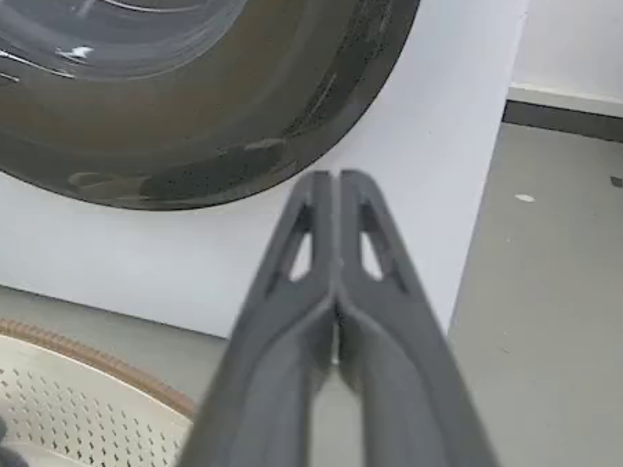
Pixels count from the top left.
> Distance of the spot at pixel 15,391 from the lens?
Roughly 59.4 centimeters
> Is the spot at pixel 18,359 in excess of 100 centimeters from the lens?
No
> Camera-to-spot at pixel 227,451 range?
Roughly 6.7 centimeters
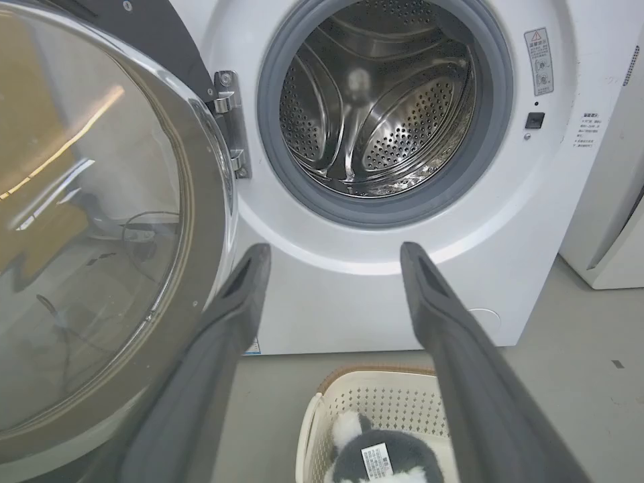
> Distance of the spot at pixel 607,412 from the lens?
Roughly 55.9 centimeters
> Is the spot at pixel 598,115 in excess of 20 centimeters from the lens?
Yes
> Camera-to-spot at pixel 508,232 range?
Roughly 50.5 centimeters
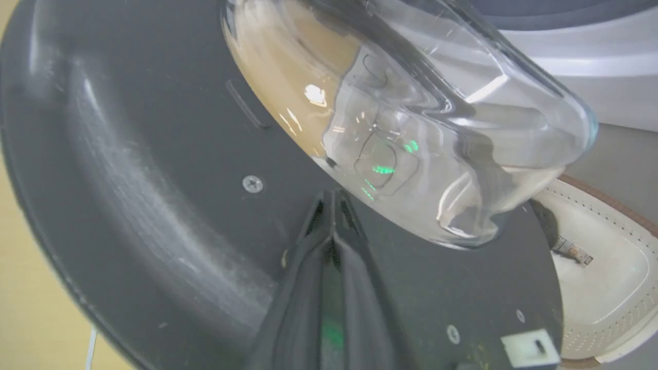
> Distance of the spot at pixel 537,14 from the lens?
Roughly 26.6 centimeters
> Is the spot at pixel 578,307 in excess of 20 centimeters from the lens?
Yes
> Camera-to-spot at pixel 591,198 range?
Roughly 34.9 centimeters
